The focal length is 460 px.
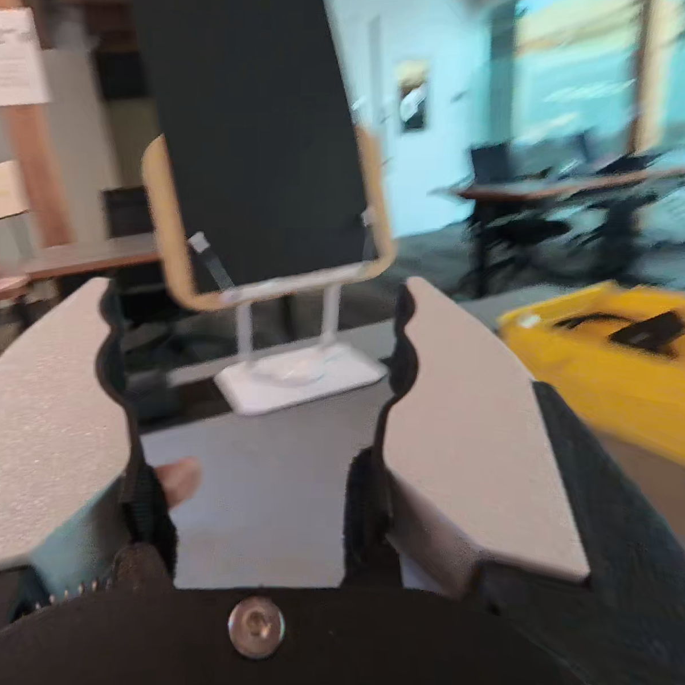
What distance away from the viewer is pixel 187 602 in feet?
0.168

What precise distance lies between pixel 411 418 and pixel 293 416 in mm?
530

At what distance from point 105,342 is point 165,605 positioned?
58 mm

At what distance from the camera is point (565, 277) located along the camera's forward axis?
11.632 ft

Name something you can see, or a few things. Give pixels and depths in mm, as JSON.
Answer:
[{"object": "grey table", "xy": [247, 504], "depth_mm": 451}, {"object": "switch", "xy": [646, 329], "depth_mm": 633}, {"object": "white stand", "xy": [298, 378], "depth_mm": 687}, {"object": "yellow bin", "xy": [673, 380], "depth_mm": 486}]

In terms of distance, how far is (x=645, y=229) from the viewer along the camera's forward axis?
4457 mm

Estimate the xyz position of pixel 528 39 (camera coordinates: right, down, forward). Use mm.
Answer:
(1921, -3255, 5127)

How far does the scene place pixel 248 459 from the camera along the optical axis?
0.521 metres

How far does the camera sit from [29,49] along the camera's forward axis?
200.3 cm

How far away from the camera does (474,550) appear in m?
0.066

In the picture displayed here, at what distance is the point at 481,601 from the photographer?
67mm

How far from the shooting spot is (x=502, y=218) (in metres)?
3.353

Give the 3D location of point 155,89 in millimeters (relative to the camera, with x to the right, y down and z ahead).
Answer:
(-239, -322, 530)

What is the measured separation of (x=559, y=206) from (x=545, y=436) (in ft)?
9.461

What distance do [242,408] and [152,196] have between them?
0.304 metres
